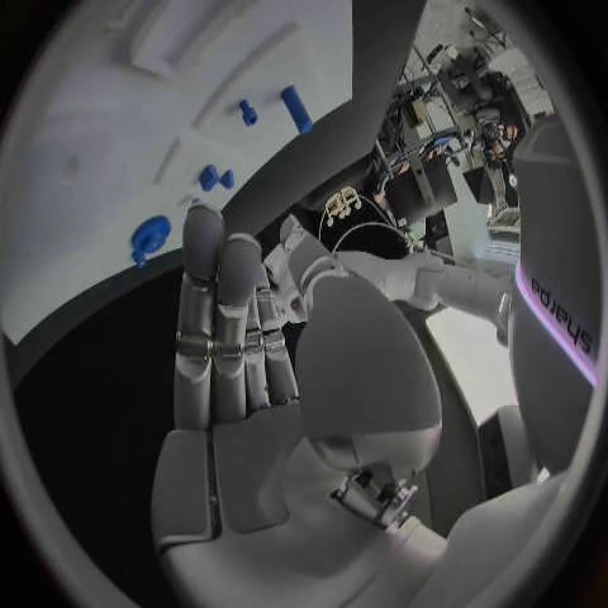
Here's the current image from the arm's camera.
**Question:** For this image, is point column 438, row 262 less than 0.88 metres away from the camera? Format: JSON
**Answer:** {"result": true}

**Question:** does the camera sit more than 0.31 metres from point column 162, row 213
Format: JSON
**Answer:** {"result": false}

**Question:** How far away from the viewer does point column 184, row 175 sit (metres)? Format: JSON
**Answer:** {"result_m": 0.151}

**Question:** Which is the far one, point column 223, row 179 or point column 356, row 145? Format: JSON
**Answer:** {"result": "point column 356, row 145"}

**Question:** Point column 398, row 145 vs point column 166, row 207, which is nearer the lens? Format: JSON
**Answer:** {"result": "point column 166, row 207"}

**Question:** how far away is point column 438, row 262 from point column 356, row 145
I need it in metres. Format: JSON
**Answer:** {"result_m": 0.348}

